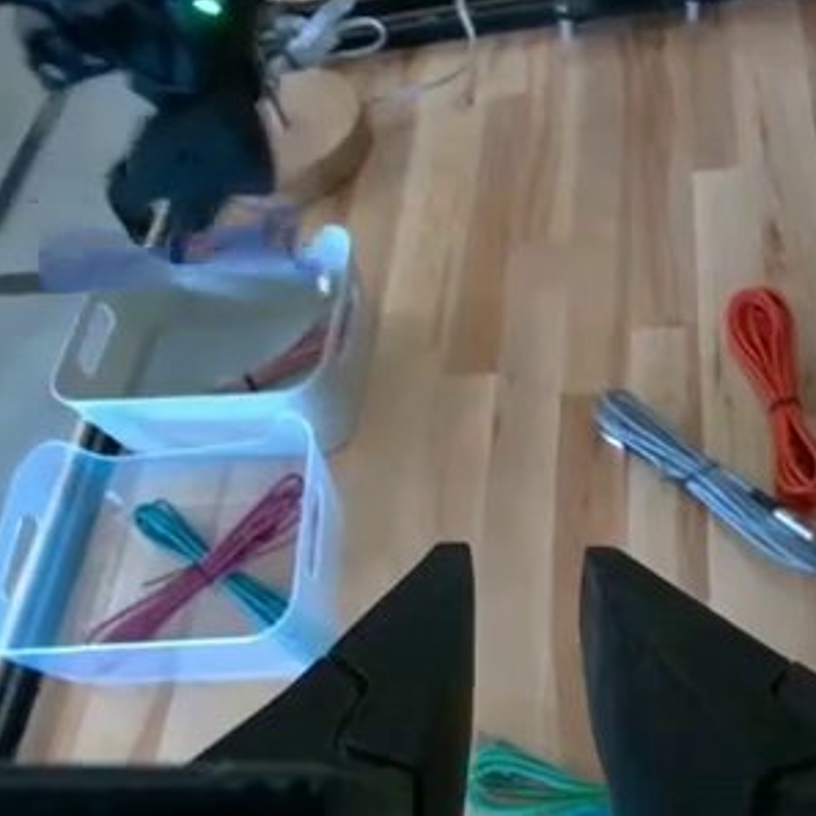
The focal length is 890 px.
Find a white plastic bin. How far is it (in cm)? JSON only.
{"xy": [163, 339], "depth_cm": 68.5}
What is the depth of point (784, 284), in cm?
58.2
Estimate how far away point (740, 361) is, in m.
0.556
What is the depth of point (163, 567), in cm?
57.0
